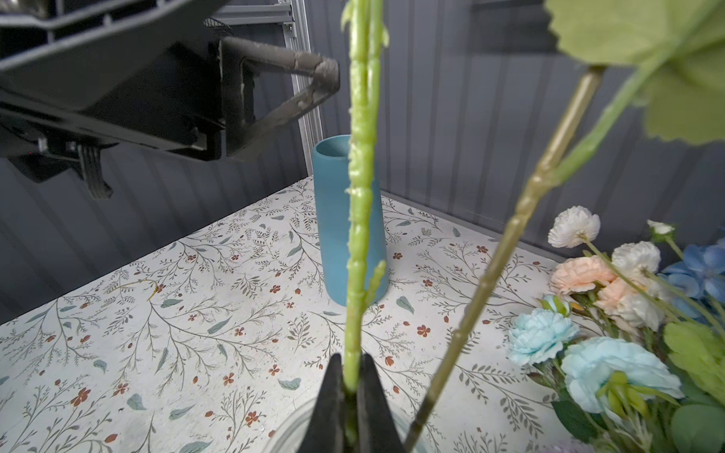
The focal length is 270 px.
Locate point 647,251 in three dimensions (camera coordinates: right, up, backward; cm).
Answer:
(31.6, -2.5, -31.1)

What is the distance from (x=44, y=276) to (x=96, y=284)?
103mm

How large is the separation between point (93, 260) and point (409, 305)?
61.5cm

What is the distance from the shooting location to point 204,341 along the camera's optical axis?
14.38 inches

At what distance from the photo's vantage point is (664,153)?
34.0 cm

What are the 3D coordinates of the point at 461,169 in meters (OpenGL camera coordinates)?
(0.193, 0.106, -0.531)

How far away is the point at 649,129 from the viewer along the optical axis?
74mm

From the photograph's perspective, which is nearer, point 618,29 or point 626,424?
point 618,29

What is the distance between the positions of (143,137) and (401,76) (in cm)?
51.5

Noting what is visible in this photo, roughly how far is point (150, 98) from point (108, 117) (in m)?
0.023

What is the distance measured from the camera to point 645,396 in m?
0.252

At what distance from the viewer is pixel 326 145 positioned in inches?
12.68

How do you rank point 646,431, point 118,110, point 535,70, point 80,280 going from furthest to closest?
point 80,280 > point 535,70 > point 646,431 > point 118,110

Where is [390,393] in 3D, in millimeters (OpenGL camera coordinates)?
(30, -171, -301)

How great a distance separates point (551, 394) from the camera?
29.3 centimetres

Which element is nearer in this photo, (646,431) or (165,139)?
(165,139)

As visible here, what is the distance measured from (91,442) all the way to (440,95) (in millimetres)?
653

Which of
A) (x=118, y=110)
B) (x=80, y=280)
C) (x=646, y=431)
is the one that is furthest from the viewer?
(x=80, y=280)

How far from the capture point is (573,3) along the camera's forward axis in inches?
2.63

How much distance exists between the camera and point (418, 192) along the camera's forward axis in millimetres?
632

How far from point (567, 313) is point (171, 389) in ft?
1.577

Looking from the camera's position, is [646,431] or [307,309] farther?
[307,309]

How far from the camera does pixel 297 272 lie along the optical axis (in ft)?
1.515
